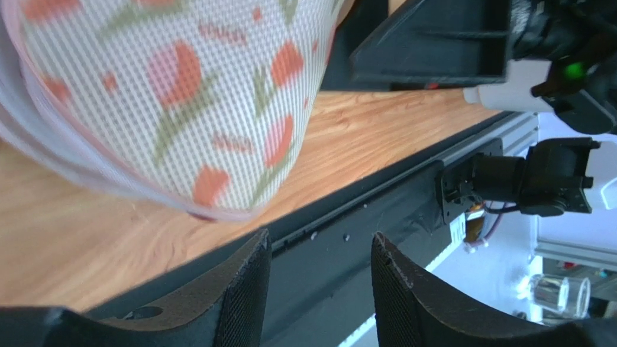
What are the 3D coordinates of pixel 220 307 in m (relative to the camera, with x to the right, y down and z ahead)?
(-0.017, 0.027, 0.076)

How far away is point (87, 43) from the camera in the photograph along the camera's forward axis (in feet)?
0.483

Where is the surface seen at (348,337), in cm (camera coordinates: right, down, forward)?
(3.9, 16.1, 36.7)

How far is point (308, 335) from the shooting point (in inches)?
12.99

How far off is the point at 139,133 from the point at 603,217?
82.0cm

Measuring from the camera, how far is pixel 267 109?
0.203 meters

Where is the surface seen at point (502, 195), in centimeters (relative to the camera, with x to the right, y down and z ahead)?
(24.8, 2.8, 47.8)

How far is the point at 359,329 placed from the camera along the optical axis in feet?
1.234

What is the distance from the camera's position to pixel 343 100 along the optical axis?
34.6 cm

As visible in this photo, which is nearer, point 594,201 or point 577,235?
point 594,201

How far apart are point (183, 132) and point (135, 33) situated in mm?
44

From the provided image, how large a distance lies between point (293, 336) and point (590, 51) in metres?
0.309

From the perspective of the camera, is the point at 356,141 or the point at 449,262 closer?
the point at 356,141

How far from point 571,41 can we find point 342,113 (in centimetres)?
17.8

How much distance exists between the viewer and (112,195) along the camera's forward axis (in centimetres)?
21.9

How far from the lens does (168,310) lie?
2.84 inches

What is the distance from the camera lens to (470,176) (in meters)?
0.501

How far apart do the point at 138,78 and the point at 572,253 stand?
0.847 meters

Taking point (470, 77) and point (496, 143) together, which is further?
point (496, 143)

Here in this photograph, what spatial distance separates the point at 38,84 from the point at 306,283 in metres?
0.243

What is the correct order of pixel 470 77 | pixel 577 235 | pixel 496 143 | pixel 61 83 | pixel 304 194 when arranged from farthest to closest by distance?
1. pixel 577 235
2. pixel 496 143
3. pixel 304 194
4. pixel 470 77
5. pixel 61 83

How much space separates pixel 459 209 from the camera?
495mm

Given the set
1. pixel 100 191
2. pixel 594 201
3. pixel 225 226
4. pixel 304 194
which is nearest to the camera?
pixel 100 191
